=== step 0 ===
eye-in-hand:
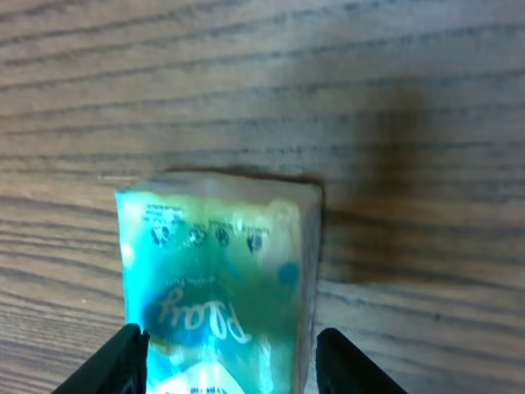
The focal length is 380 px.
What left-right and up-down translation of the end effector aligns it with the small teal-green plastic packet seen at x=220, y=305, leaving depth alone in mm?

5 left; 15 up

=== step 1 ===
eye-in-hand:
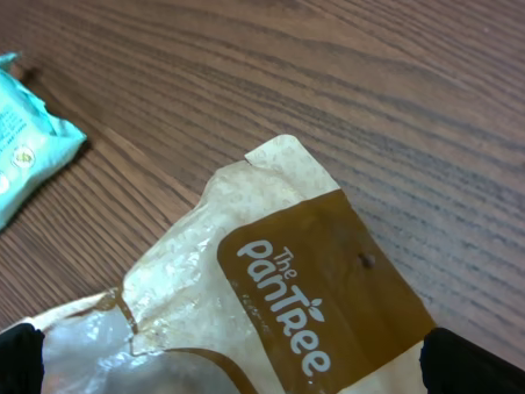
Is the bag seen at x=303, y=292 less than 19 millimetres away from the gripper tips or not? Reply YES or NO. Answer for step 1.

NO.

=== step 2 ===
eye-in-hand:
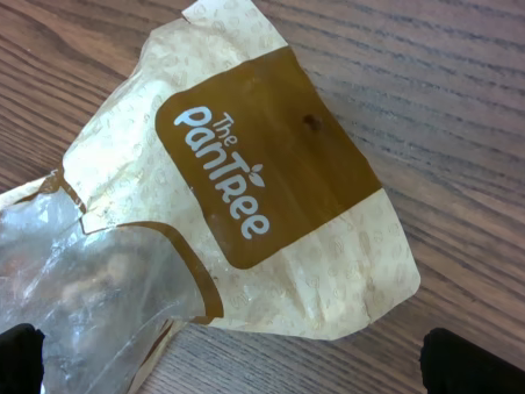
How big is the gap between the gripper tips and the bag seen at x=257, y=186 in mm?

55

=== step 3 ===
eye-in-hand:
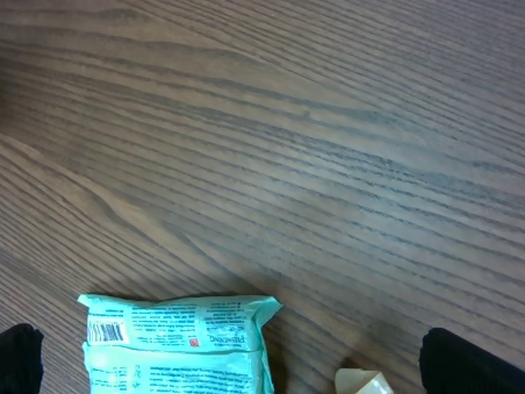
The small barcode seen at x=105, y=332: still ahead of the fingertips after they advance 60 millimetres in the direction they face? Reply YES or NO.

YES.

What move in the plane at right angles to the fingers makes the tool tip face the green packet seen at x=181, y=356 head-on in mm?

33 left; 92 down

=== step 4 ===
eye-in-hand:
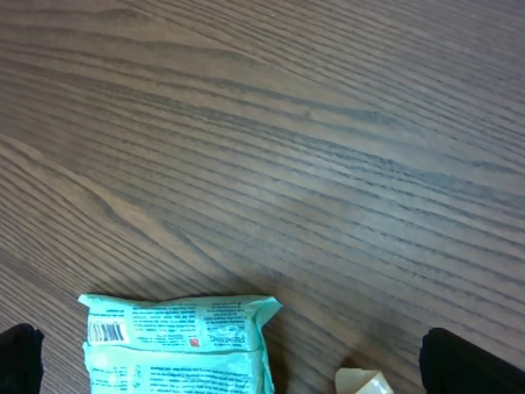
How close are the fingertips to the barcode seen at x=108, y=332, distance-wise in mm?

159

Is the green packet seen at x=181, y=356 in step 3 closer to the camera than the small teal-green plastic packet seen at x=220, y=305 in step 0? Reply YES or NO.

NO.

